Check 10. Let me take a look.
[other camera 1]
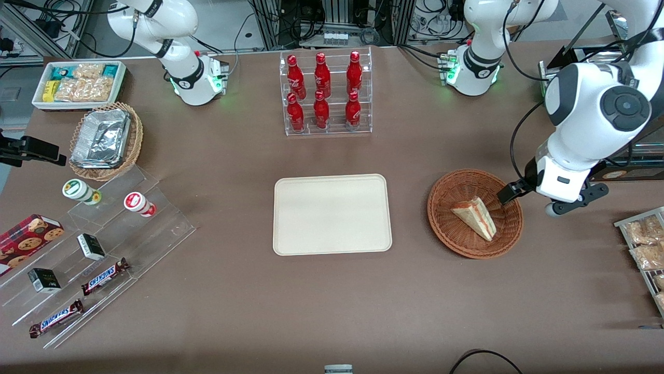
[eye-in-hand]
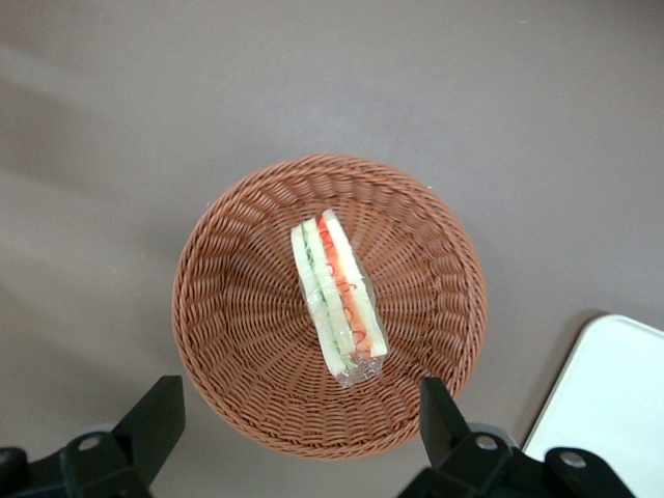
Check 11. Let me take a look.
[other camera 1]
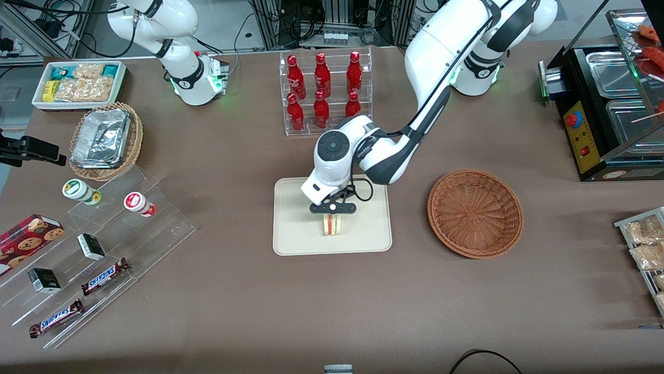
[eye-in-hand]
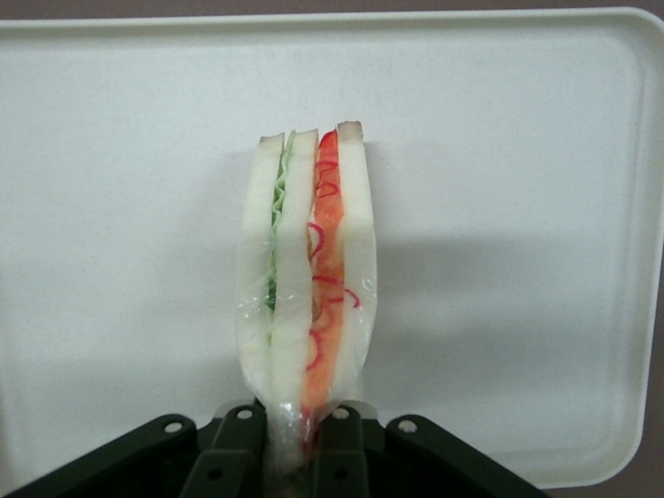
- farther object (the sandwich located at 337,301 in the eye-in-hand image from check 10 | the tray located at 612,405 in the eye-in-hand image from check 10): The tray.
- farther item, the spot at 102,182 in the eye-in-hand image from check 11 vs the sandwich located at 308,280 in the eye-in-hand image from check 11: The spot at 102,182 in the eye-in-hand image from check 11.
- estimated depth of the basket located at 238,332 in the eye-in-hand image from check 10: 42.1 centimetres.
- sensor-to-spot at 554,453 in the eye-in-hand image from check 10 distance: 9.8 centimetres.
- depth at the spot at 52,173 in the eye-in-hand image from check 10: 41.0 centimetres.
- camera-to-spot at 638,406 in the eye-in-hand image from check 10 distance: 43.5 centimetres.
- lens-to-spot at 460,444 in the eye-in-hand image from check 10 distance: 10.4 centimetres.
